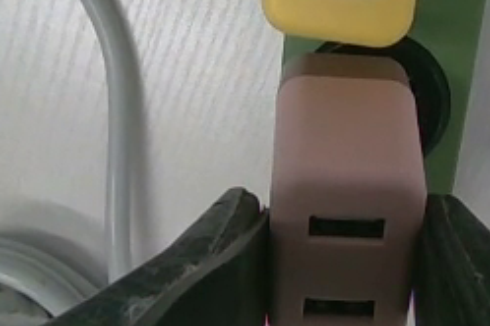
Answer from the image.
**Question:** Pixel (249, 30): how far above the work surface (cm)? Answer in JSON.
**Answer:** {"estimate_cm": 0.0}

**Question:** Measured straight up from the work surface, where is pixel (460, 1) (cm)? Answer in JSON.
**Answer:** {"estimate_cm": 2.6}

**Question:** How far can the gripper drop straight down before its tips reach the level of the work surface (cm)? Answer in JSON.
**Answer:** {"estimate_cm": 7.0}

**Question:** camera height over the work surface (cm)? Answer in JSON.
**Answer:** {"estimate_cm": 20.4}

